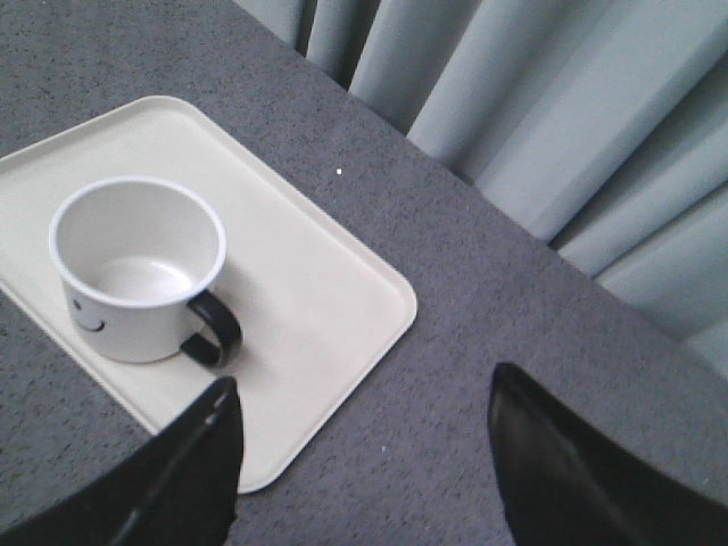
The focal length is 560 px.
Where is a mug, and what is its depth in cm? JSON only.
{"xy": [140, 245], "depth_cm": 38.5}
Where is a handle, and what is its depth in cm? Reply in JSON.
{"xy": [206, 306], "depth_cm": 32.1}
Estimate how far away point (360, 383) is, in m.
0.410
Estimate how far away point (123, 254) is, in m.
0.382
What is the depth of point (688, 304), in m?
0.518
